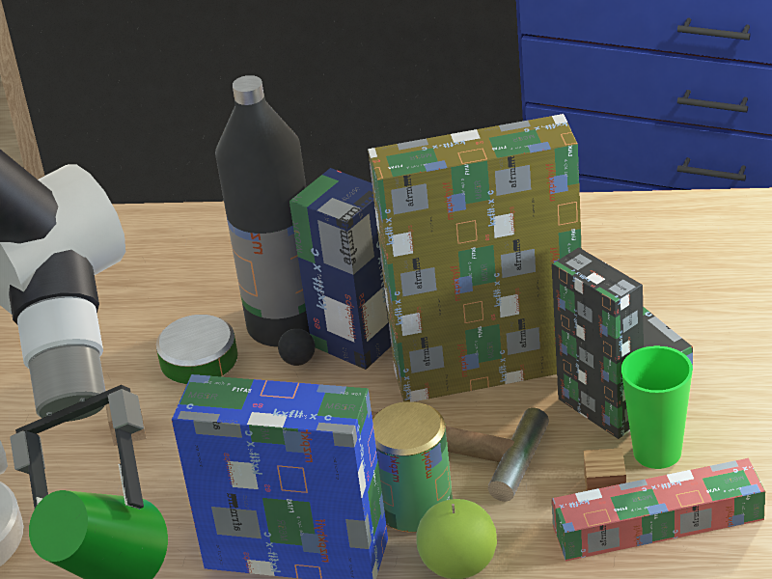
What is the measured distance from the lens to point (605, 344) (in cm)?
185.6

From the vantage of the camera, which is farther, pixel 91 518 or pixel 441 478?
pixel 441 478

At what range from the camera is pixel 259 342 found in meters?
2.090

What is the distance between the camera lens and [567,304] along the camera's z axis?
1.874 m

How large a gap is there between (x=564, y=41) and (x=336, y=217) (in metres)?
1.383

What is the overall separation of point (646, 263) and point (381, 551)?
517 millimetres

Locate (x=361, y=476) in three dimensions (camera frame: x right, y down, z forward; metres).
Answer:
(-0.022, 0.168, 1.715)

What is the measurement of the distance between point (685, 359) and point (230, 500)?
0.457 m

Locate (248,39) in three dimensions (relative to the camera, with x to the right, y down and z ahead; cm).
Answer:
(-31.6, -57.6, 439.5)

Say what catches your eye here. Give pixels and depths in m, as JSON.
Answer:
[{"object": "bottle", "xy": [262, 211], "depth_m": 1.969}, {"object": "can", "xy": [196, 347], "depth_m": 2.039}]

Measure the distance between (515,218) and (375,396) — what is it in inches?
10.40

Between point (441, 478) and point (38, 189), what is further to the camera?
point (441, 478)

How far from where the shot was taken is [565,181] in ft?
6.083

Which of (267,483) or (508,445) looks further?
(508,445)

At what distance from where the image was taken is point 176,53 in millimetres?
4375

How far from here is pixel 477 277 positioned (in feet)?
6.254

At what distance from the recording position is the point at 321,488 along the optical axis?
172.5 centimetres

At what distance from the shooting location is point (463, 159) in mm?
1826
